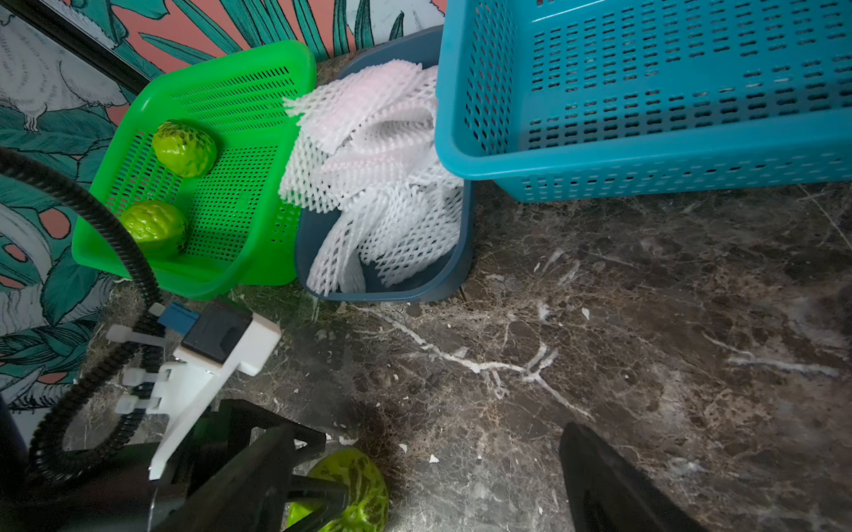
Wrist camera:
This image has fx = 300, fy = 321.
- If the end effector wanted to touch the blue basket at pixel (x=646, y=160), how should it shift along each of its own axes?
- In gripper coordinates, the offset from the fingertips to the blue basket at pixel (x=646, y=160) is 11.0 cm to the right, 6.9 cm up and 9.3 cm forward.
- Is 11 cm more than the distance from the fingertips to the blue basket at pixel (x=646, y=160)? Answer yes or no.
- no
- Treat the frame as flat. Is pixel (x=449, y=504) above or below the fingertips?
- Pixel (x=449, y=504) appears below the fingertips in the frame.
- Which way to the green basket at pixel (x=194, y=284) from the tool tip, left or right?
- Going by the photo, left.
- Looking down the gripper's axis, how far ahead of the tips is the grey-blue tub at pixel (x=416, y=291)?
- The grey-blue tub: 12.5 cm.
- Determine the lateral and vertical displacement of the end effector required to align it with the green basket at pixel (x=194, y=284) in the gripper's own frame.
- You'd move 20.8 cm to the left and 4.1 cm down.
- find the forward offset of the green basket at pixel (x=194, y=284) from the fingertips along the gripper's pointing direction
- 17.3 cm ahead.
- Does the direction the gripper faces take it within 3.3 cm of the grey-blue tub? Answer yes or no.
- yes
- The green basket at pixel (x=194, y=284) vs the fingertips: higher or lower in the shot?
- In the shot, the green basket at pixel (x=194, y=284) appears higher than the fingertips.
